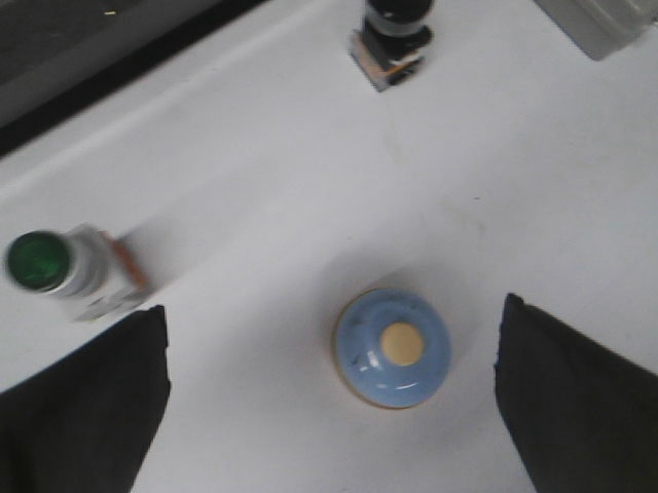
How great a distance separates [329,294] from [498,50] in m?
0.187

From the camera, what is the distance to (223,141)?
0.968 ft

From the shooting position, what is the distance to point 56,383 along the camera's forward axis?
7.3 centimetres

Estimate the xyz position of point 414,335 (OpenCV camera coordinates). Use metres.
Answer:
(0.039, 0.051, 0.232)

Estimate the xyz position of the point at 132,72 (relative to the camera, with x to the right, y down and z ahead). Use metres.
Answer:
(-0.117, -0.090, 0.301)

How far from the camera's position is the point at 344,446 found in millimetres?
256

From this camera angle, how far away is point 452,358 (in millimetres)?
270

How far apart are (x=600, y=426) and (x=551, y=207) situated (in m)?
0.242

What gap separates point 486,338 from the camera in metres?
0.274

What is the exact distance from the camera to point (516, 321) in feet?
0.326

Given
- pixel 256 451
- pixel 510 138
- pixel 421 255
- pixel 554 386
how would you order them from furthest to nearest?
pixel 510 138, pixel 421 255, pixel 256 451, pixel 554 386

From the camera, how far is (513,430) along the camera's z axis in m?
0.098

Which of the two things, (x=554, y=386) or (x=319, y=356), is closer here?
(x=554, y=386)

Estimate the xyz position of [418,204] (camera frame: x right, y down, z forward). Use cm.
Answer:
(5.2, -1.1, 29.2)

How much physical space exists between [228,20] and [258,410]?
0.757ft

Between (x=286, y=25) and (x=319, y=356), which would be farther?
(x=286, y=25)

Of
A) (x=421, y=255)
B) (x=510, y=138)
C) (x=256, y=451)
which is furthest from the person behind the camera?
(x=510, y=138)

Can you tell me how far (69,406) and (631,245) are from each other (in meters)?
0.304

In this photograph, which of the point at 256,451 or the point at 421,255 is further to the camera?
the point at 421,255

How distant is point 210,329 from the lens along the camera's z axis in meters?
0.268

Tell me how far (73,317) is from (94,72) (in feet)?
0.480

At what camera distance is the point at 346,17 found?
0.320m

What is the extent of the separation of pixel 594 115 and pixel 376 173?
0.462 ft
